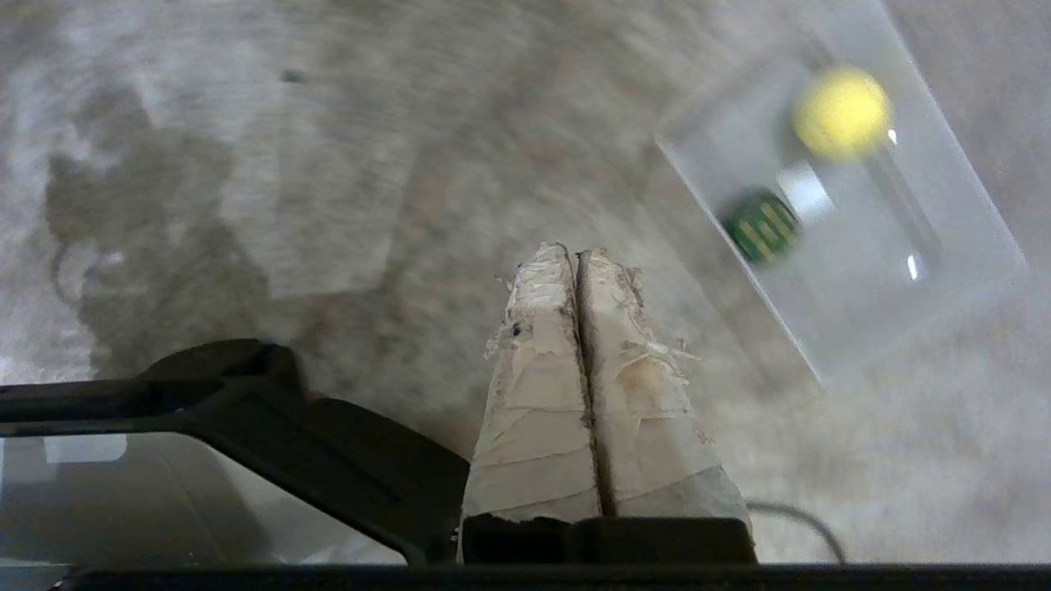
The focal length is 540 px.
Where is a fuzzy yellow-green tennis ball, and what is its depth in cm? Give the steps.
Position in the image: (841, 117)
Opposite edges: (813, 84), (873, 146)
Span in the image = √((873 - 813)² + (146 - 84)²) = 86 px
Real span ≈ 6.8 cm
Distance = focal length · real span / span in the image = 540 · 6.8 / 86 = 42.7 cm
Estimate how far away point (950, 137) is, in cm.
45.9
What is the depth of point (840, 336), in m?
0.512
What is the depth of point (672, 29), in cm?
44.9
